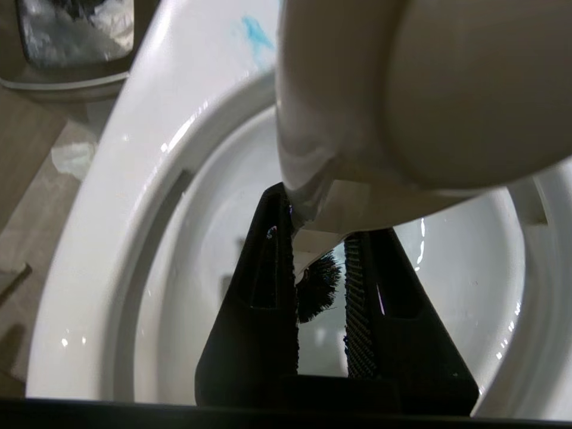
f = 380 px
distance from camera to the spot at pixel <23, 198>? Roughly is fine. Tell me briefly. -> The spot at pixel <23, 198> sits about 67 centimeters away.
Estimate depth: the spot at pixel <149, 33>. Roughly is fine. Tell me briefly. -> 24 centimeters, roughly.
Of the spot at pixel <155, 271> and the spot at pixel <77, 371>, is the latter farther from the camera? True or false? -> false
What's the depth of the spot at pixel <497, 297> in this frame? Roughly is fine. Tell me briefly. -> Depth: 31 centimeters.
please estimate depth for the spot at pixel <90, 361>
Roughly is fine. Tell me briefly. -> 24 centimeters from the camera.
What's the depth of the spot at pixel <140, 391> in this frame? Roughly is fine. Tell me briefly. -> Roughly 29 centimeters.
How much is the distance from the spot at pixel <140, 391> to the spot at pixel <23, 198>? Roughly is fine. Tell me briefly. -> ~54 centimeters
